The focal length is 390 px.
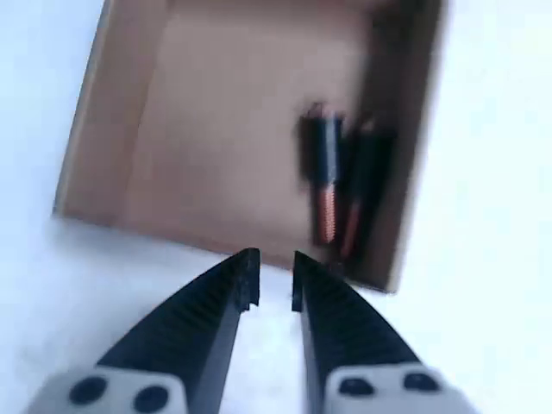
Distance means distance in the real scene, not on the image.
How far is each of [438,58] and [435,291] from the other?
11.6cm

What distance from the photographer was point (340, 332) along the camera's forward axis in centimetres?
9.7

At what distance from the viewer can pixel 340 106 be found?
21.7cm

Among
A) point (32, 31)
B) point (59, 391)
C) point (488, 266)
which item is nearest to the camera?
point (59, 391)

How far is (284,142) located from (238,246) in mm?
63

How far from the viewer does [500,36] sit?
216 mm

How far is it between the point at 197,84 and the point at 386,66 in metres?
0.11

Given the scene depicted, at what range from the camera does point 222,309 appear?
10.3 cm

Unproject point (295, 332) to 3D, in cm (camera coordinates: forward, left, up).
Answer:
(20.9, -0.6, -6.7)

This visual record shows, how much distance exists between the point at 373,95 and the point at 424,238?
83 mm

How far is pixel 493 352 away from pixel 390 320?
0.177ft

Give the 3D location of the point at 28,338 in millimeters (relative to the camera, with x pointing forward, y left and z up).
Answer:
(221, 145, -75)

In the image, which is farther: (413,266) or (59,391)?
(413,266)

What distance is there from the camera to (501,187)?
8.17 inches

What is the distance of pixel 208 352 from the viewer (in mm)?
87

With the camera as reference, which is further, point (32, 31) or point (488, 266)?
point (32, 31)

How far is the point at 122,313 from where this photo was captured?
0.714ft

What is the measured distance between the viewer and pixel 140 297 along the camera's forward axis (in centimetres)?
21.8

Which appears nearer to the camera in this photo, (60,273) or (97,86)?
(97,86)

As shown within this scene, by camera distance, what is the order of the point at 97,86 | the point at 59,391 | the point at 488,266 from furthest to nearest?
the point at 488,266 > the point at 97,86 > the point at 59,391

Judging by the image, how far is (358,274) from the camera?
0.20m

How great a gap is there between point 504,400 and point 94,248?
0.767 ft

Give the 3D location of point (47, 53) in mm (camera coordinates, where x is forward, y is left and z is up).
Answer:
(237, 144, 94)
